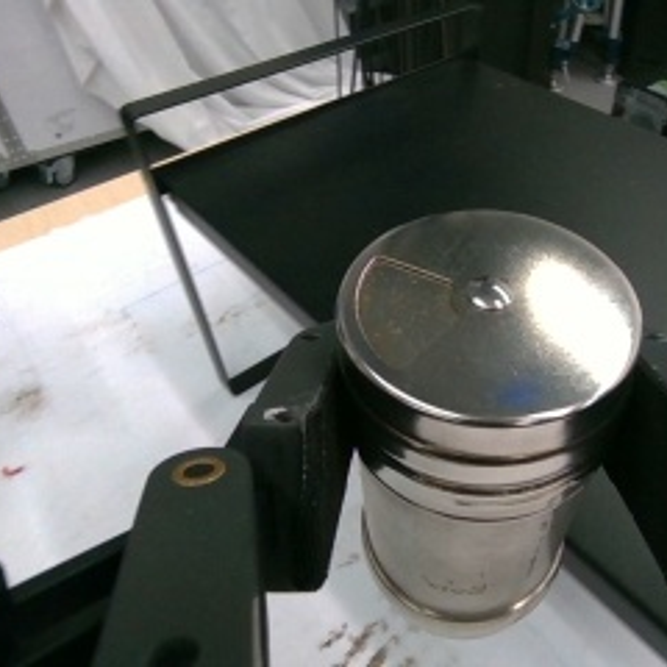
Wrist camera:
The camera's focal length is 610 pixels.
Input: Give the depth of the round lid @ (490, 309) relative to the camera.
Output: It's 7.5 cm away.
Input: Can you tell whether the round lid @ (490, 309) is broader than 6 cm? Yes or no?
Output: no
